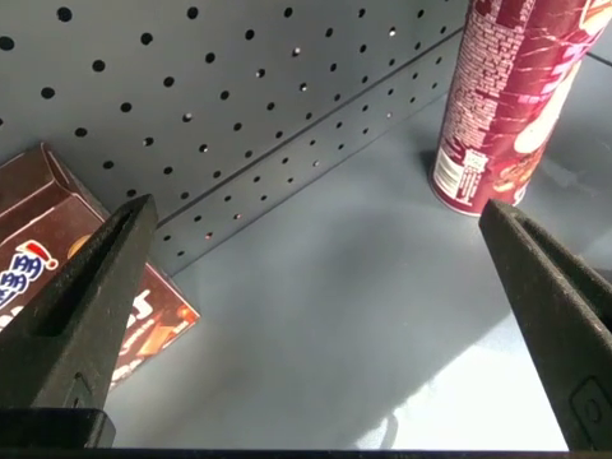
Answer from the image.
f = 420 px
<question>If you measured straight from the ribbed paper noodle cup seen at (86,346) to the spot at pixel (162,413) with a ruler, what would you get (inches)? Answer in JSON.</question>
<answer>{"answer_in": null}</answer>
<question>At which pixel can you see a brown box, and how far away, in inches? Answer in JSON.</question>
<answer>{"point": [18, 282], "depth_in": 7}</answer>
